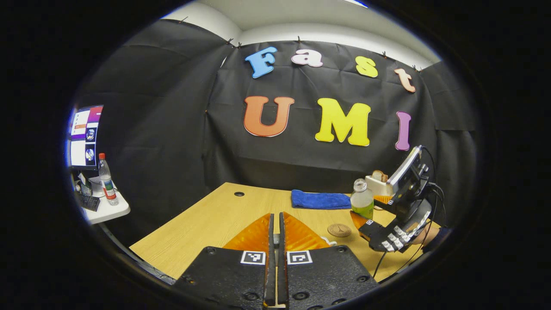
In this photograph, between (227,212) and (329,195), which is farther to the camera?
(329,195)

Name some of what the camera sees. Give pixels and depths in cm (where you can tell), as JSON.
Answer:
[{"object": "folded blue cloth", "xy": [320, 200], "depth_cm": 63.5}, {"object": "bottle", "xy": [362, 201]}, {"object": "side table", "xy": [107, 211]}, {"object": "round brown coaster", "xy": [339, 230], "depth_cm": 38.8}]

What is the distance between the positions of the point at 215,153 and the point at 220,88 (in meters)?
0.542

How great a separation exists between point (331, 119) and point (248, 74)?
2.341ft

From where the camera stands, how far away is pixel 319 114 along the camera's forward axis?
0.748 metres

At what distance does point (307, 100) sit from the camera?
0.767 meters

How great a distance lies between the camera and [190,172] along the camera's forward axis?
2.463 ft

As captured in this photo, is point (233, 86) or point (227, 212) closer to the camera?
point (227, 212)

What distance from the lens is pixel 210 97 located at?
81.4 centimetres

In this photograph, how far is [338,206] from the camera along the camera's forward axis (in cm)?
57.4

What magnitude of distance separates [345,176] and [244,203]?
0.580 meters

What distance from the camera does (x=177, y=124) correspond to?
0.637 metres

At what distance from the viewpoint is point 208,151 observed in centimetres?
84.3

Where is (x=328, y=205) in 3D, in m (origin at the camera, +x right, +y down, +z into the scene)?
(0.255, 0.250, 0.584)

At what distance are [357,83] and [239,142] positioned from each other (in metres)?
0.934

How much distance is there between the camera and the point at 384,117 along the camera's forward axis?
0.644 meters

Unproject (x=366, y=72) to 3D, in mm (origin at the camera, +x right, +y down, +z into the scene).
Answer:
(694, -743, 652)

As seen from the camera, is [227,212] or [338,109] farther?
[338,109]
